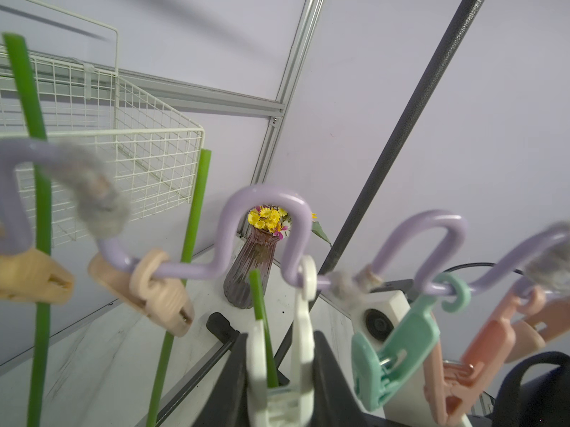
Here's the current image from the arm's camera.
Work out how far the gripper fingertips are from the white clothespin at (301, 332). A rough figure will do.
roughly 3 centimetres
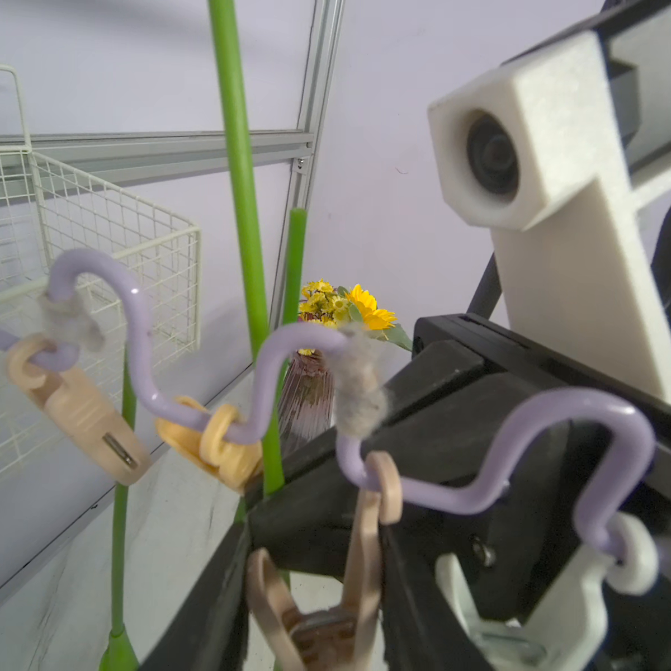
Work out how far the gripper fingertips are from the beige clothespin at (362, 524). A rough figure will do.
roughly 2 centimetres
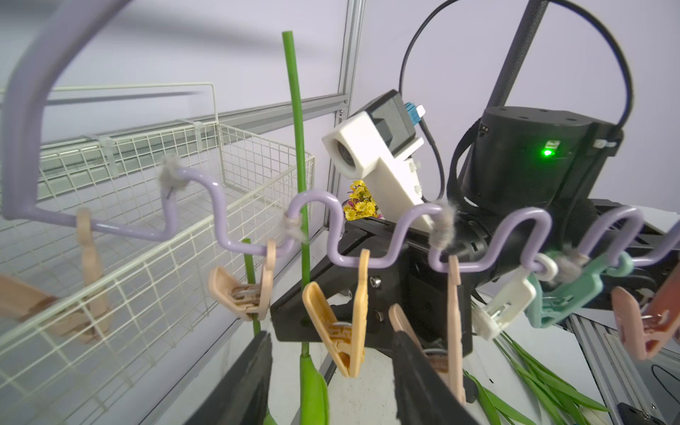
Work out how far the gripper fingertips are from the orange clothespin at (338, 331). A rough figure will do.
roughly 3 centimetres
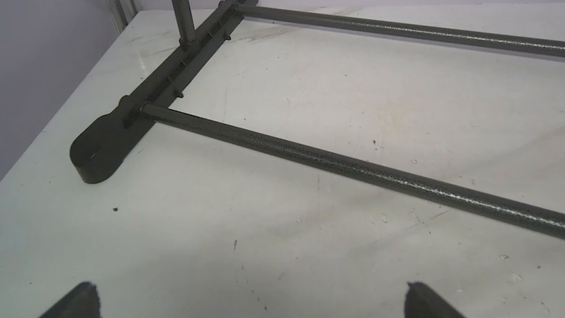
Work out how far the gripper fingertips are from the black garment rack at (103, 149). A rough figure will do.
roughly 18 centimetres
